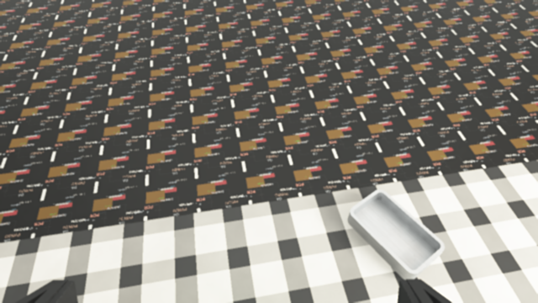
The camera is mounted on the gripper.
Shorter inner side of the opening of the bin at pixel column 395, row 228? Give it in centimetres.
Approx. 4.5 cm.
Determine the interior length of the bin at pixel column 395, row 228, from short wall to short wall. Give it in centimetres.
Approx. 8.1 cm.
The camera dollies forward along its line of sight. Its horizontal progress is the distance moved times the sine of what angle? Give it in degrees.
Approx. 41 deg.
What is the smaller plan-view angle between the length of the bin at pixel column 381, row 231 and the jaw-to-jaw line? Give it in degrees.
Approx. 54 deg.
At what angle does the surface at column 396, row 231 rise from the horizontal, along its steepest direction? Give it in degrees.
Approx. 0 deg.
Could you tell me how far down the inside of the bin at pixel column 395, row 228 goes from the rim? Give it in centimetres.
Approx. 1.4 cm.
